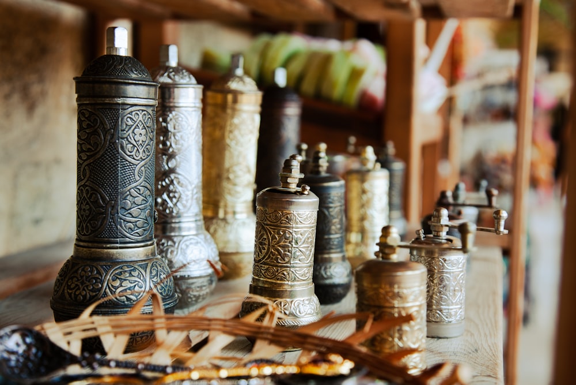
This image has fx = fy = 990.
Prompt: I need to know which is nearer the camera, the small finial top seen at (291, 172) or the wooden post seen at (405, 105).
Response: the small finial top

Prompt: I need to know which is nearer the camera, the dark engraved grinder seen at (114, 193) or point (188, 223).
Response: the dark engraved grinder seen at (114, 193)

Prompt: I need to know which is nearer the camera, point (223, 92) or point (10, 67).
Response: point (223, 92)

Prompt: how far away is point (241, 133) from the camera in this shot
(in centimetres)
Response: 89.4 centimeters

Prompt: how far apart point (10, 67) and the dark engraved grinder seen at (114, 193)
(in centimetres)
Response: 40.8 centimeters

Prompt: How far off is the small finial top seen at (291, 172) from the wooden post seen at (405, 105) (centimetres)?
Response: 49.6 centimeters

